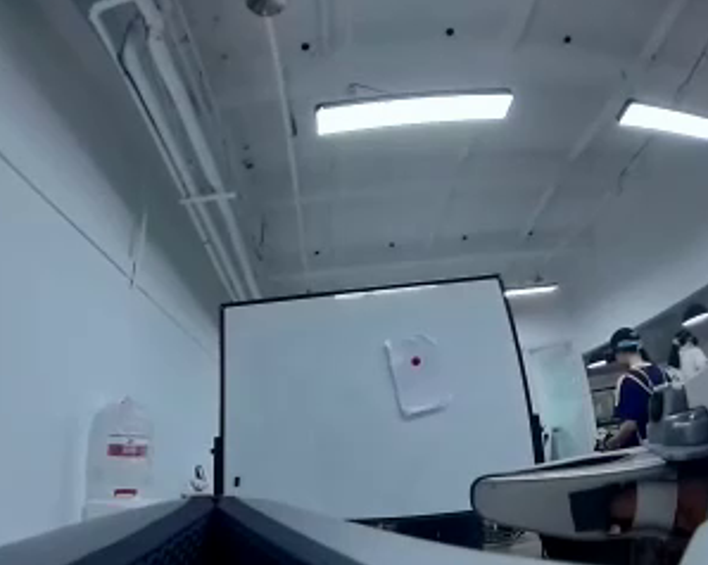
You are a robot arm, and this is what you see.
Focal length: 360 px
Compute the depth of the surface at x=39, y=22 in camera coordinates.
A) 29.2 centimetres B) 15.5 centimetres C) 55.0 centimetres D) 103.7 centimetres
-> D
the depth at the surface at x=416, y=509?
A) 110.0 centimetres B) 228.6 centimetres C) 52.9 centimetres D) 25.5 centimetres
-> A
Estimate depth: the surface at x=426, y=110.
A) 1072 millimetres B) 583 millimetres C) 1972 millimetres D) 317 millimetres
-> C
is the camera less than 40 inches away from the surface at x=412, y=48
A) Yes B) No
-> B
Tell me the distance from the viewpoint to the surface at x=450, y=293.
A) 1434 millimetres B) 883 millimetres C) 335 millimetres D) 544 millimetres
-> A
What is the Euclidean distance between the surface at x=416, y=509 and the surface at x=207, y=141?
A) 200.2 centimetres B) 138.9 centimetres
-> A
